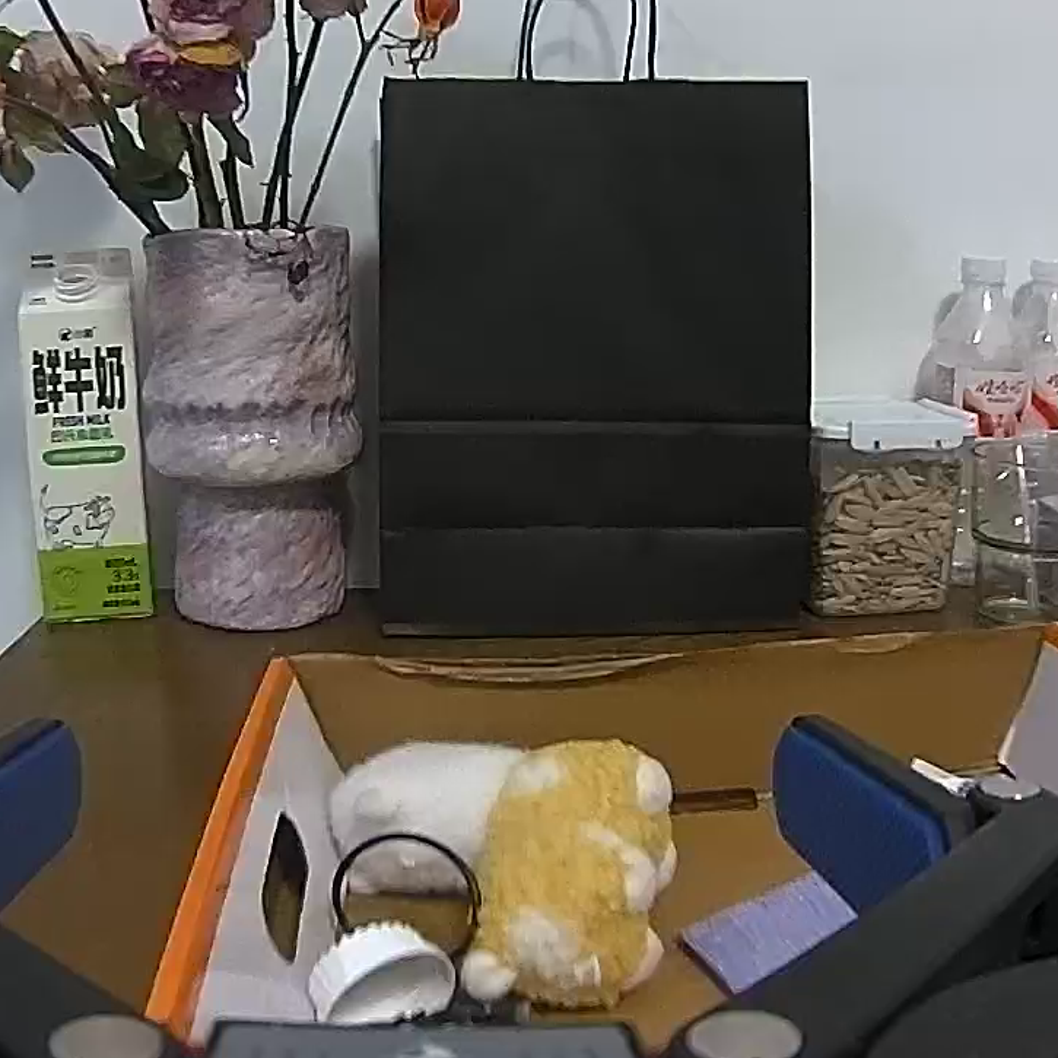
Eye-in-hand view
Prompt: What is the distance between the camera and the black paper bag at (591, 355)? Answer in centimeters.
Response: The black paper bag at (591, 355) sits about 62.3 centimeters away.

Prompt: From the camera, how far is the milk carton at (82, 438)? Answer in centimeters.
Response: I'd say 65.3 centimeters.

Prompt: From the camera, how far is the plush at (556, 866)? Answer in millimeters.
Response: 303 millimeters or so.

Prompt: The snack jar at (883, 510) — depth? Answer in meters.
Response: The camera is 0.633 meters from the snack jar at (883, 510).

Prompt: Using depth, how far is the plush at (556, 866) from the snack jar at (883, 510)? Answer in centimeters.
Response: Somewhere around 41.9 centimeters.

